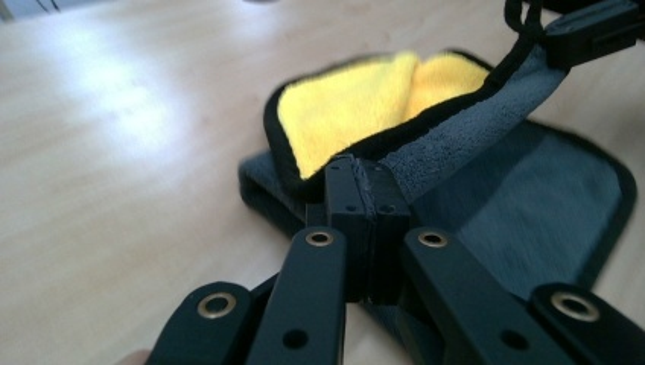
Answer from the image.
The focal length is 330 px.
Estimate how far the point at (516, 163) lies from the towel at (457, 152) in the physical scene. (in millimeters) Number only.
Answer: 91
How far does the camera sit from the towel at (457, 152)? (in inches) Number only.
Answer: 6.0
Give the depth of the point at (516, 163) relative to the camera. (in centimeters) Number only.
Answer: 21.7
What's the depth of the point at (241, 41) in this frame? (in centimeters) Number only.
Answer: 31.3
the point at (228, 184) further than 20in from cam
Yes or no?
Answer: No
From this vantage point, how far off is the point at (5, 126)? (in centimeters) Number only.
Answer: 21.8
